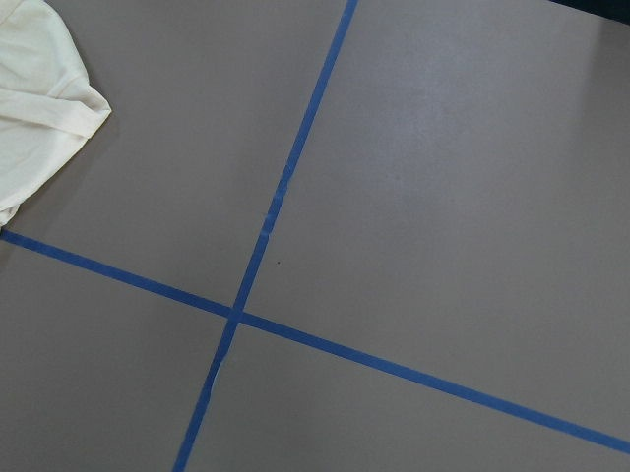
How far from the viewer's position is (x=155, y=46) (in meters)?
0.453

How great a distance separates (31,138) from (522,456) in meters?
0.525

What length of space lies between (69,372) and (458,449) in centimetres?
34.4

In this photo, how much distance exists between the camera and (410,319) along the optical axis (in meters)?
0.409

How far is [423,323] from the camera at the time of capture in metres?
0.408

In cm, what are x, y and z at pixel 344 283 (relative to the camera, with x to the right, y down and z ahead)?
(2.5, 4.5, 41.4)

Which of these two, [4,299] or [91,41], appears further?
[91,41]

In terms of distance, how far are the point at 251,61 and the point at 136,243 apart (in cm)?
20.9

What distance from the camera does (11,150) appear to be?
0.422m

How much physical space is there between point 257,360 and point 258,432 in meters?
0.060

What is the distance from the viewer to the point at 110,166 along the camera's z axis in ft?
1.418

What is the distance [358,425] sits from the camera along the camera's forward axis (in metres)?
0.393

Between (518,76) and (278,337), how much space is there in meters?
0.345

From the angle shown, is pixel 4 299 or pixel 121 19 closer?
pixel 4 299

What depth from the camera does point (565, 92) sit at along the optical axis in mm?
447

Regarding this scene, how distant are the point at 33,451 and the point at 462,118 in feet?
1.604

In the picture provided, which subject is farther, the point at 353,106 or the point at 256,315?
the point at 353,106

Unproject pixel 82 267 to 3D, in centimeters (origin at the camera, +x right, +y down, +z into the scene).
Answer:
(-21.3, 3.0, 41.4)

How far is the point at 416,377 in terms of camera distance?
400mm

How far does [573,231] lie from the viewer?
0.424 m

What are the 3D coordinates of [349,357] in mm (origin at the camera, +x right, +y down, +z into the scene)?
(30, 109, 403)
